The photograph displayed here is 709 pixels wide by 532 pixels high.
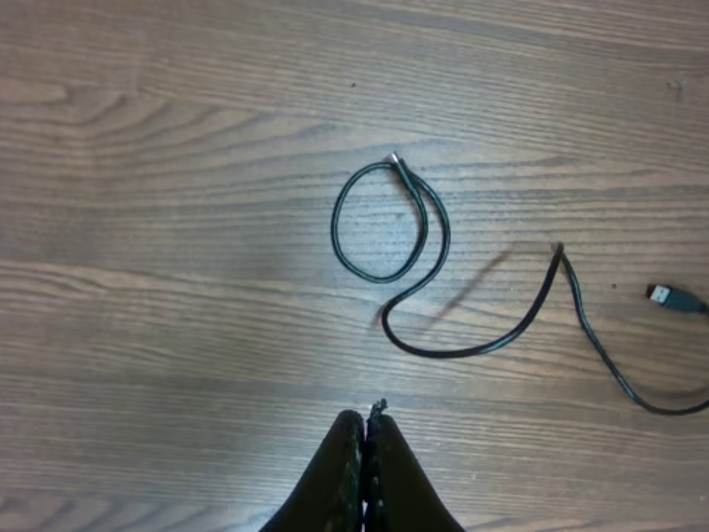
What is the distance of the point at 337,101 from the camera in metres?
0.350

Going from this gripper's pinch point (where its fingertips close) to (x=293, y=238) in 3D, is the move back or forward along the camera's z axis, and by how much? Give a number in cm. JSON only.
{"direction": "forward", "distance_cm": 25.3}

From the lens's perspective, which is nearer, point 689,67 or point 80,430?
point 80,430

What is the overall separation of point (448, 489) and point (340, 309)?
160mm

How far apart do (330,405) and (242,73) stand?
0.811ft

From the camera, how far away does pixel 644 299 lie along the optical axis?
37.3 cm

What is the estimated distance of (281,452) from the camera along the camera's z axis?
13.74 inches

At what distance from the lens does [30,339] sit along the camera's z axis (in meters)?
0.333

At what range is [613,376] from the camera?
37.1 cm

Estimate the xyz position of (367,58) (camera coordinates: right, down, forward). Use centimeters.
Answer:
(0.9, -15.2, 35.2)

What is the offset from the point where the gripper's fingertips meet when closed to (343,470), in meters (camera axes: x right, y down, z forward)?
(-0.004, -0.005, -0.027)

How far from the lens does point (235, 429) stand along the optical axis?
34.6cm

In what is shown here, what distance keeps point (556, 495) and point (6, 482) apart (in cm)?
39.9

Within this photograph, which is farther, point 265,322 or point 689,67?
point 689,67

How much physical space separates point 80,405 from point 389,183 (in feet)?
0.876

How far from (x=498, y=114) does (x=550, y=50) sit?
66mm

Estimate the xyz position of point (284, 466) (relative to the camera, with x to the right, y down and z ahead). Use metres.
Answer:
(-0.051, 0.145, 0.349)

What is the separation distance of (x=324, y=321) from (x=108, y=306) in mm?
150

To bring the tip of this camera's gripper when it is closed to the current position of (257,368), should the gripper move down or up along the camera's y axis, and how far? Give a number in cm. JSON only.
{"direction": "down", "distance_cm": 4.0}

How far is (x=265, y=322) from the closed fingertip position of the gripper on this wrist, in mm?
260

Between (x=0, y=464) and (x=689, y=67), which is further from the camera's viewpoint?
(x=689, y=67)

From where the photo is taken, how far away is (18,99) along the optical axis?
33.1cm

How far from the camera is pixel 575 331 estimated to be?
368 millimetres

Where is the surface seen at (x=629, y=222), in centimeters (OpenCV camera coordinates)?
(21.9, -3.5, 37.2)

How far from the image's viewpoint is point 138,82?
338 mm
